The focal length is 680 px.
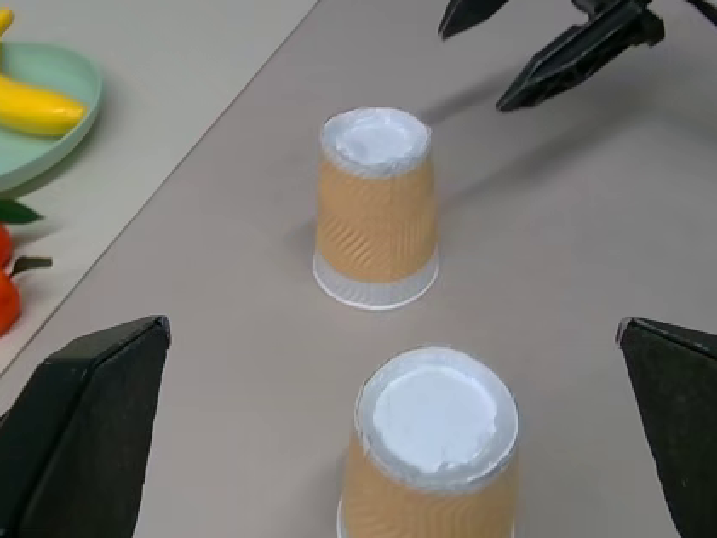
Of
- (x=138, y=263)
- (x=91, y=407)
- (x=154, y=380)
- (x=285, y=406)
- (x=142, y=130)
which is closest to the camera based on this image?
(x=91, y=407)

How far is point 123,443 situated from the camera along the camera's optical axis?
0.08 m

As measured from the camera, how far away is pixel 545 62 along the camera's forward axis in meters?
0.33

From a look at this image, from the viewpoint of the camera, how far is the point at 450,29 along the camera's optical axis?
0.39 meters

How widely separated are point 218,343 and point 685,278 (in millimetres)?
246

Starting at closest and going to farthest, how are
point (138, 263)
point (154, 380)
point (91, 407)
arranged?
1. point (91, 407)
2. point (154, 380)
3. point (138, 263)

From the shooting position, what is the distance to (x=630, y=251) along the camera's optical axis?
37.4 cm

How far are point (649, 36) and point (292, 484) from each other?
0.27 meters

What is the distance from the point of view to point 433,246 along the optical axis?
352 mm

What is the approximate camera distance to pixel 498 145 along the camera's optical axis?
0.45 m

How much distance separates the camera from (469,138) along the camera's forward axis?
17.86 inches

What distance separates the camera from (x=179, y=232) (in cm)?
39.9

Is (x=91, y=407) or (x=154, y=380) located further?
(x=154, y=380)

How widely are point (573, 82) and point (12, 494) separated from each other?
0.33 metres

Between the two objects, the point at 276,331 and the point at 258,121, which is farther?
the point at 258,121

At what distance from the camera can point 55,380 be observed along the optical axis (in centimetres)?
7.3

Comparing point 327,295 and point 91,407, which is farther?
point 327,295

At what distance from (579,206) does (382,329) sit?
0.15 meters

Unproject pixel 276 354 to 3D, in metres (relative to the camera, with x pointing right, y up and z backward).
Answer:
(-0.041, -0.043, -0.331)

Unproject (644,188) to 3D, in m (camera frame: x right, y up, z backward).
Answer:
(0.172, 0.048, -0.411)

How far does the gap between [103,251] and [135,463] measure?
1.074 feet

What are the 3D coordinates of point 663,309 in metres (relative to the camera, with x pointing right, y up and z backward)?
(0.154, -0.021, -0.344)

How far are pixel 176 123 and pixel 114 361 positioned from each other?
43.3 cm
